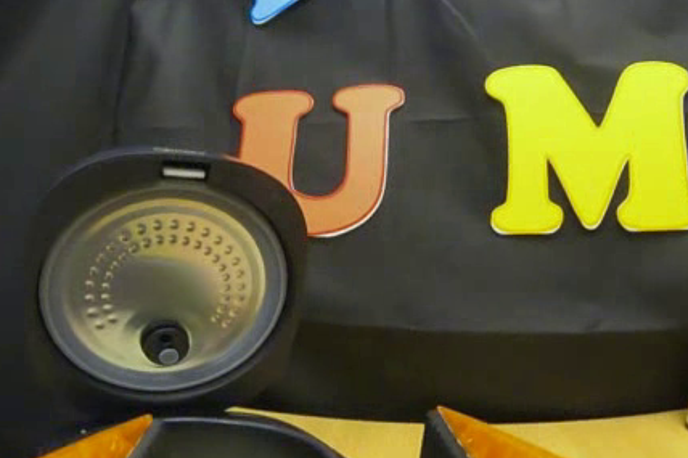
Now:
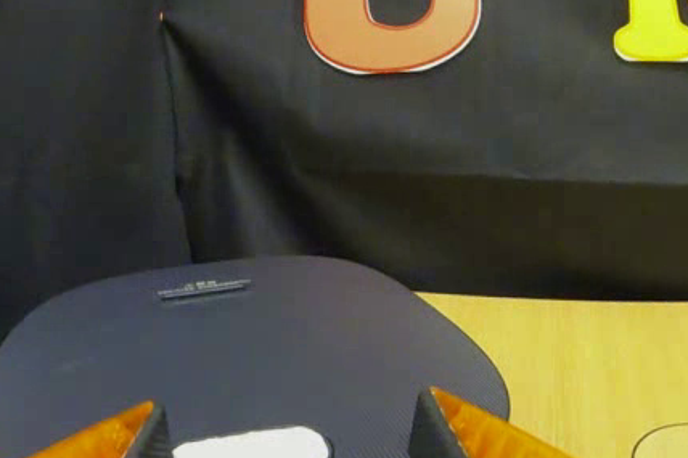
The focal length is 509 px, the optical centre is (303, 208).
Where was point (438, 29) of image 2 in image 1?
[346, 202]
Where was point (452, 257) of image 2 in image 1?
[346, 391]
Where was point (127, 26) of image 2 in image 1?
[78, 159]
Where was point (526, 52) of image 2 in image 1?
[418, 225]
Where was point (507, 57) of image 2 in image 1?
[401, 229]
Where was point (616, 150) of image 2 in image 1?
[487, 305]
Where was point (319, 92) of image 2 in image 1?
hidden
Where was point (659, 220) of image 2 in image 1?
[523, 361]
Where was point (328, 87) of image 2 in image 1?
hidden
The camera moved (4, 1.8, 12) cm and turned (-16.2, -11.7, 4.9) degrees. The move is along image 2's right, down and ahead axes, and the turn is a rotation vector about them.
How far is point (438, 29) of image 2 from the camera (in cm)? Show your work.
Match in image 1: (346, 202)
Lens distortion: too large to triangulate
Depth by eye ≈ 60.8 cm
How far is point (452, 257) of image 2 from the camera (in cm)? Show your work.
Match in image 1: (346, 391)
Lens distortion: too large to triangulate
Depth by eye ≈ 66.6 cm
